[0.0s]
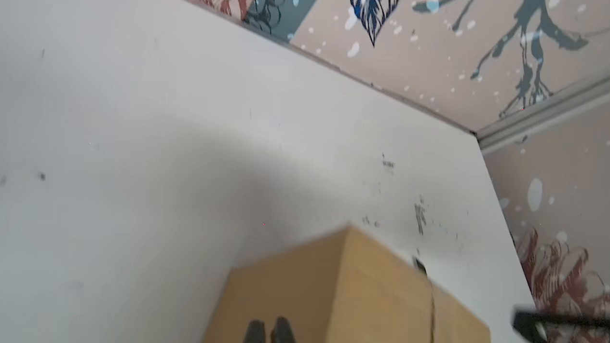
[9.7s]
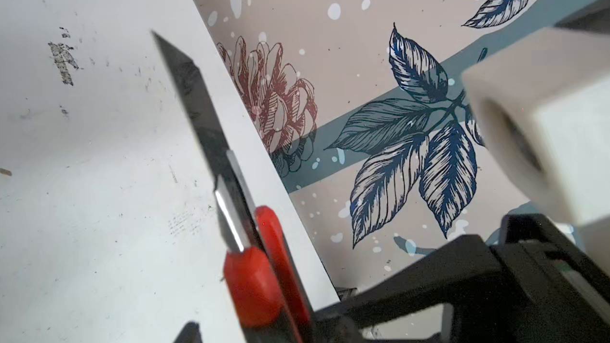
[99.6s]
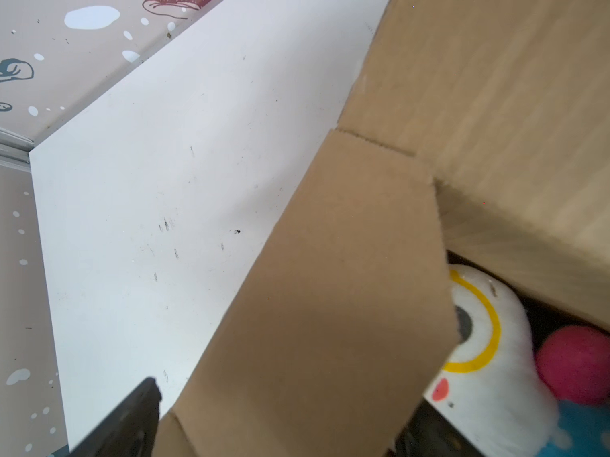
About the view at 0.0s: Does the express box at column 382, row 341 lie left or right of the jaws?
right
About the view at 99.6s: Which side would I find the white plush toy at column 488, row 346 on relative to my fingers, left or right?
right
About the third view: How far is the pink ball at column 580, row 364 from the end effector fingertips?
15.0cm
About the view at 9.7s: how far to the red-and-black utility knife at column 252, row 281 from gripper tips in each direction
0.3cm to the left, then 2.2cm up, then 0.1cm back
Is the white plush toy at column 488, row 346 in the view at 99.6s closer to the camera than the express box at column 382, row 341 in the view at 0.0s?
yes
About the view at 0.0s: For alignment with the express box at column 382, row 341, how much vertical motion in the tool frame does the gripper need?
7.4cm down
